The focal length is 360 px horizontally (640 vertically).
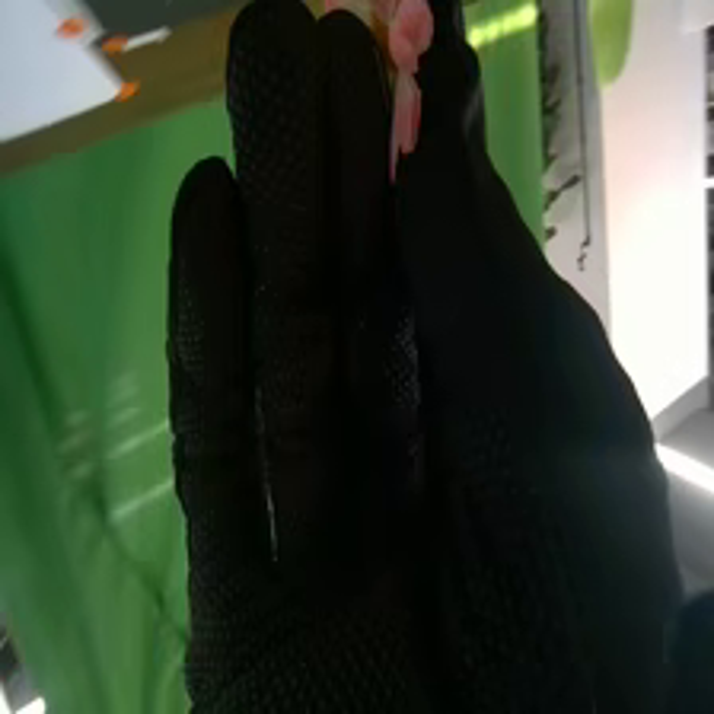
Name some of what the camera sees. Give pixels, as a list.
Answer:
- pink flower (409,39)

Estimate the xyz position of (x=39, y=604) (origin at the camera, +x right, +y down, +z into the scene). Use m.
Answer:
(-0.923, 0.404, 1.030)

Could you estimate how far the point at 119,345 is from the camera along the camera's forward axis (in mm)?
1031

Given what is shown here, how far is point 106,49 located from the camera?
22.0cm

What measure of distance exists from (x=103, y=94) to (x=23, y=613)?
47.25 inches

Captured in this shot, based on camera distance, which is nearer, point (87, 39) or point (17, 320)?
point (87, 39)

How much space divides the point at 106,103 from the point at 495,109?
4.996 feet

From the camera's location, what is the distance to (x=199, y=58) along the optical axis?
0.277 m

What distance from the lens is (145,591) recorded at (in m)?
1.133

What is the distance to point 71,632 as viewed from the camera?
1.065 metres

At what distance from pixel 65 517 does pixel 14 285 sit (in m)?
0.386

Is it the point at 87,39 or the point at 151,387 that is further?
the point at 151,387

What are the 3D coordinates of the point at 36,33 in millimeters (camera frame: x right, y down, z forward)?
(-171, -95, 189)

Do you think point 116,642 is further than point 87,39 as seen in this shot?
Yes

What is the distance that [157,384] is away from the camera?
1075mm

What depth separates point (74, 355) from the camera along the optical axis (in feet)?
3.293

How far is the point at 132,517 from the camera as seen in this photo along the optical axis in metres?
1.099

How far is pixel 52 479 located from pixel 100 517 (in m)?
0.134
